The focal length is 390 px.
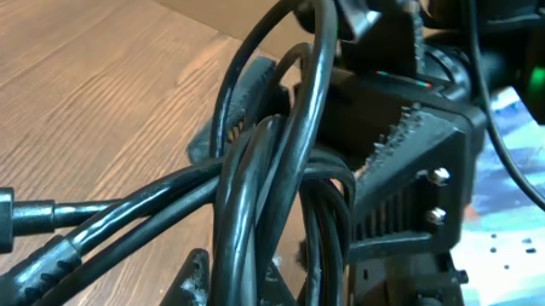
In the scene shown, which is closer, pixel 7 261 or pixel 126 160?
pixel 7 261

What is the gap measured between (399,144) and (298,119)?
0.269 ft

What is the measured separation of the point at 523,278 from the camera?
1.258ft

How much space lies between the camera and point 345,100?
21.0 cm

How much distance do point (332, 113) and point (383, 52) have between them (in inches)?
1.70

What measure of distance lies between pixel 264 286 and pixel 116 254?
0.134 ft

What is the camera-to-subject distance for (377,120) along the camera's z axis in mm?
200

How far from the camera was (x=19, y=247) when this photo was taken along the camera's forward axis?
1.348 ft

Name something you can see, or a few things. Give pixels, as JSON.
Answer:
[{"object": "cords", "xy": [262, 156]}]

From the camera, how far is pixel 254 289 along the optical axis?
77 millimetres

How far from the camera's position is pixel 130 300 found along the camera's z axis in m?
0.42

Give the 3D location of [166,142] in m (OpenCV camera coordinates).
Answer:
(-0.165, -0.017, 0.601)

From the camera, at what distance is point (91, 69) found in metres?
0.64

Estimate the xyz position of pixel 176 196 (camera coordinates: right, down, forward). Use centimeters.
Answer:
(-2.5, 1.1, 10.1)

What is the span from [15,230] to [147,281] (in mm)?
389

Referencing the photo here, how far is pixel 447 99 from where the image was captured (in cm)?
17.1

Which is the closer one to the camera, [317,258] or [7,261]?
[317,258]

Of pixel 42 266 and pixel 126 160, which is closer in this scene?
pixel 42 266
